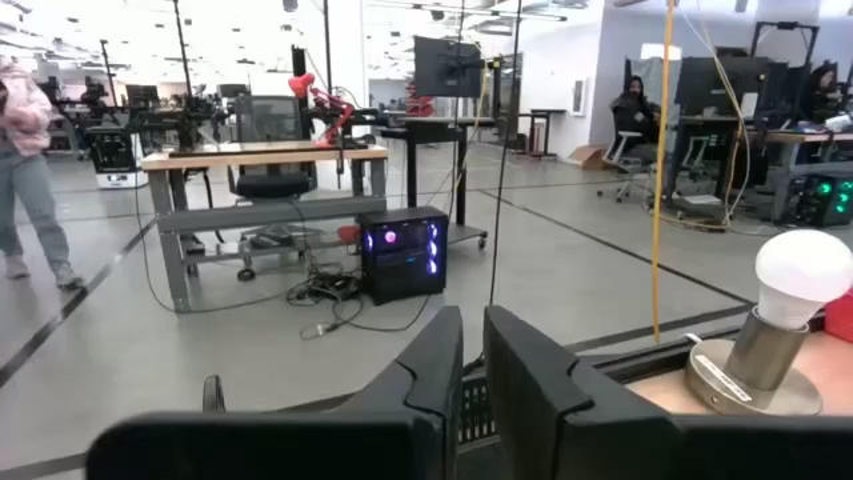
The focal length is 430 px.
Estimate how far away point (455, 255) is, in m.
3.176
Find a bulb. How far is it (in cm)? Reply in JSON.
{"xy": [804, 260], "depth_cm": 31.3}
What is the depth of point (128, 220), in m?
3.880
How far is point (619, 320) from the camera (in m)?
2.271
